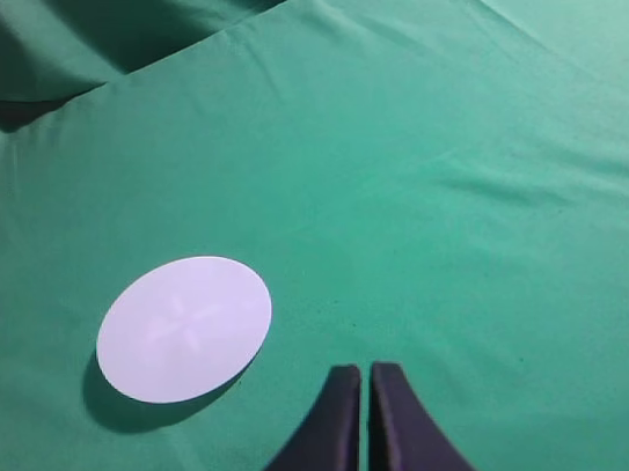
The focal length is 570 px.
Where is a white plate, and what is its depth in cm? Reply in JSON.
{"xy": [185, 329], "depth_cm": 38.8}
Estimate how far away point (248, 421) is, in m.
0.339
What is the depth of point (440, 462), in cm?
8.1
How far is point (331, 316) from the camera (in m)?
0.374
